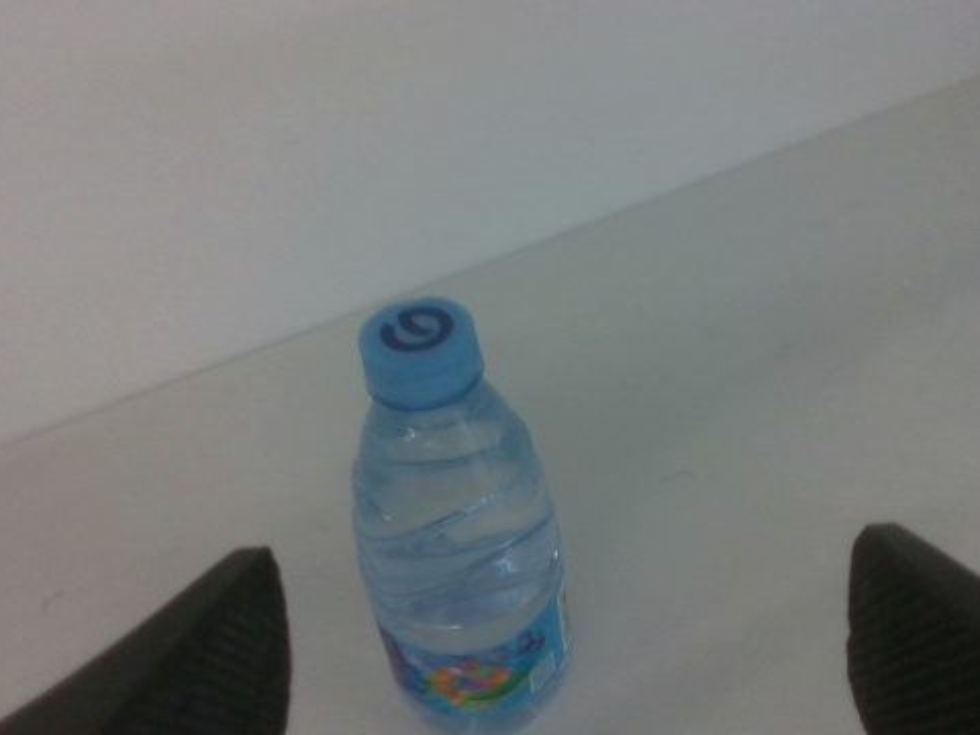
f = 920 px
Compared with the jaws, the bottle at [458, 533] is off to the left.
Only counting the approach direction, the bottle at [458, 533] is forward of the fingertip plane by 12.6 centimetres.
